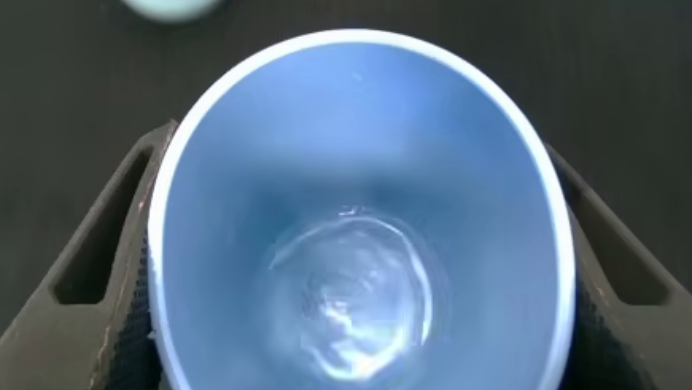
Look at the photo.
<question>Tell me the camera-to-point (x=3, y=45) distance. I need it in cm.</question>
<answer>25 cm</answer>
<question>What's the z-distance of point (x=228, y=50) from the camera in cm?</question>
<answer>25 cm</answer>
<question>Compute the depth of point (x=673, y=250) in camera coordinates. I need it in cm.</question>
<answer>22 cm</answer>
